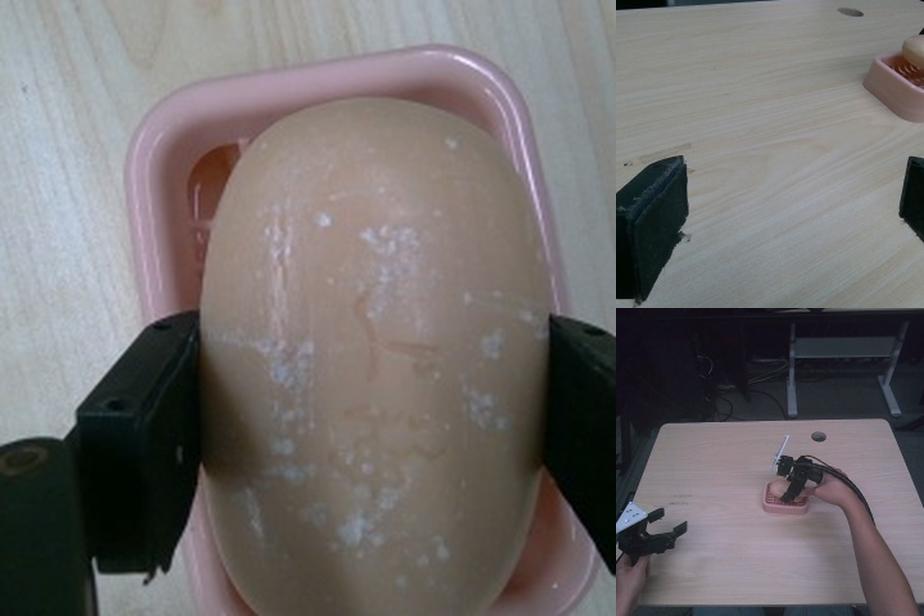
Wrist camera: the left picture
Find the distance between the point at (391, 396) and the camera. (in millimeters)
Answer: 69
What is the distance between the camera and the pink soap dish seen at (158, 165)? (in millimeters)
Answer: 113
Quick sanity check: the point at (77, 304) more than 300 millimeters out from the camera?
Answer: No.
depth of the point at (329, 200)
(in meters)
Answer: 0.072
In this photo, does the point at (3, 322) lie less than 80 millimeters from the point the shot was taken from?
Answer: No.
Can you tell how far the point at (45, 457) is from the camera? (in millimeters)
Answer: 64
